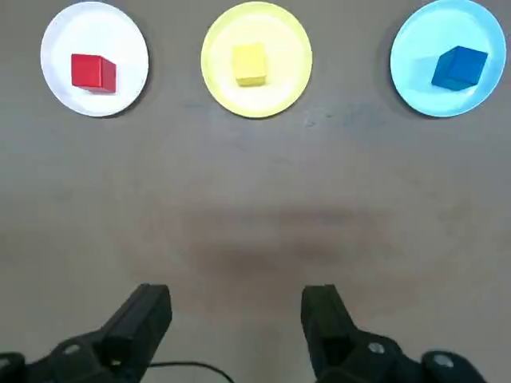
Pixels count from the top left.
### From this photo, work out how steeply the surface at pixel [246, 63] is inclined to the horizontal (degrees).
1

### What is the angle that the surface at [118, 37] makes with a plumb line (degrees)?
86

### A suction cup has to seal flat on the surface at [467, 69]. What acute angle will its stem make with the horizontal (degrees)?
90

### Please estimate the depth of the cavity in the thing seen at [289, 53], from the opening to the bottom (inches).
0.5

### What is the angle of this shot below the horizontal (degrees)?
82

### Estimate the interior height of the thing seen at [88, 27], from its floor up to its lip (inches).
0.4

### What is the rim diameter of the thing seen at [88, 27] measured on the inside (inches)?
6.7

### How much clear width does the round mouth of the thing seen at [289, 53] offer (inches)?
6.8

